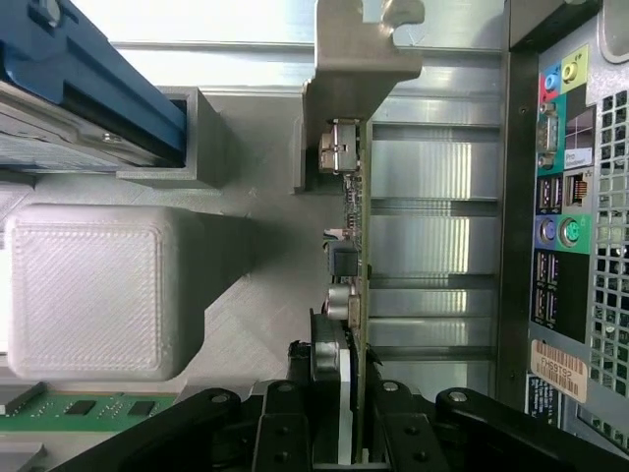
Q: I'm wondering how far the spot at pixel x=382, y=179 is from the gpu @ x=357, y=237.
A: 9.1cm
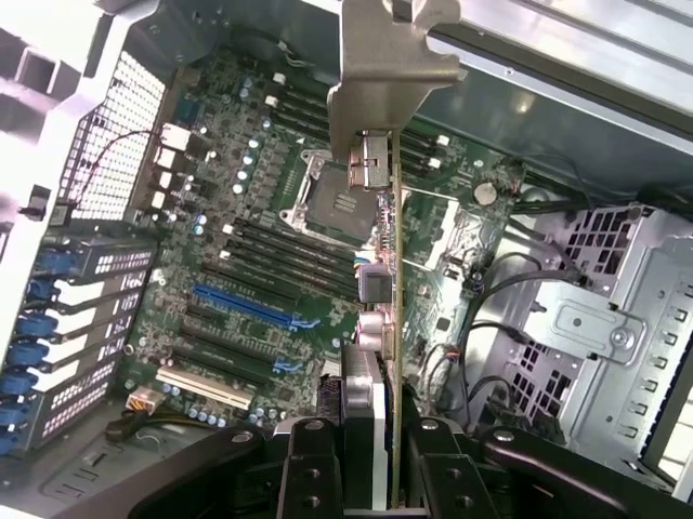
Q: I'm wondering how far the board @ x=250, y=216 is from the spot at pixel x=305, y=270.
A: 6.8cm
